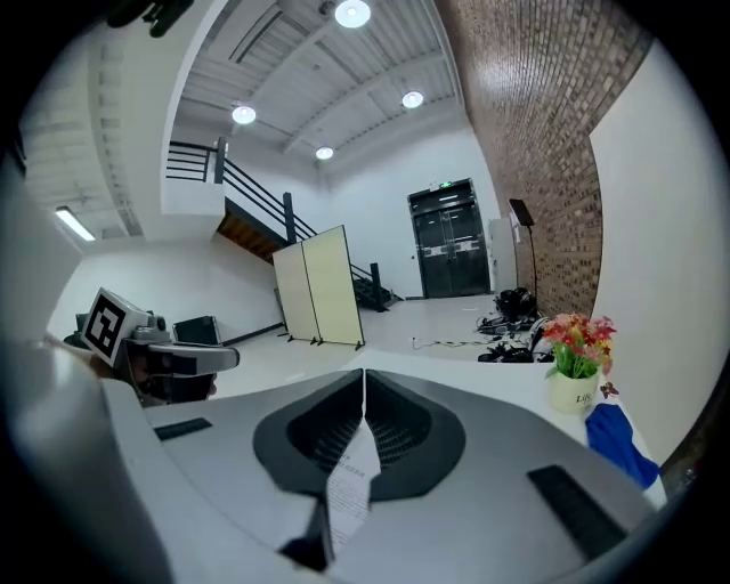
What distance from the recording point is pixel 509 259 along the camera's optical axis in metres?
3.070

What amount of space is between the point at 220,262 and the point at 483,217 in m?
6.741

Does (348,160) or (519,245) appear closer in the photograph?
(519,245)

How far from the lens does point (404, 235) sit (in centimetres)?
513.8

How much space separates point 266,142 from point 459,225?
6513mm

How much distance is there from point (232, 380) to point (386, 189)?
607.2cm

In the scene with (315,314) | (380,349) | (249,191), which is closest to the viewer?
(380,349)

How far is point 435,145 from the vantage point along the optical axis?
4078 millimetres

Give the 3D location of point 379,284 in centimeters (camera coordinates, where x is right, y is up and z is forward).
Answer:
(35.9, 9.8, 443.0)

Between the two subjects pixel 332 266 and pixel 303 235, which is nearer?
pixel 332 266

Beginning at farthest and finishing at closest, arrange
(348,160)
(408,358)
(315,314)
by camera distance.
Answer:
1. (348,160)
2. (315,314)
3. (408,358)

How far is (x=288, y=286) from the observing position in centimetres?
314.5

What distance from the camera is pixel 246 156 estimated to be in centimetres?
362.4

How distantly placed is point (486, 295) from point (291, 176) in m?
6.990

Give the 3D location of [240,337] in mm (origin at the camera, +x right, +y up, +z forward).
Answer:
(-3038, -1184, 3561)

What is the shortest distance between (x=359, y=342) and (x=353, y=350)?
0.546ft

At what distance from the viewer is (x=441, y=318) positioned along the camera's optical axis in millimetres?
3113

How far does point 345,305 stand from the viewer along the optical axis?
8.374 ft

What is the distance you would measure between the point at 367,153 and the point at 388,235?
311.5 centimetres

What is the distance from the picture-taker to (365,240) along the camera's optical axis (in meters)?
5.759

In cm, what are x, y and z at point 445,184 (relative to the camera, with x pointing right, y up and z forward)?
(228.3, 297.5, 422.1)

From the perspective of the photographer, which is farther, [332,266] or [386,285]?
[386,285]

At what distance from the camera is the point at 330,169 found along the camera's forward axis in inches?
235.53
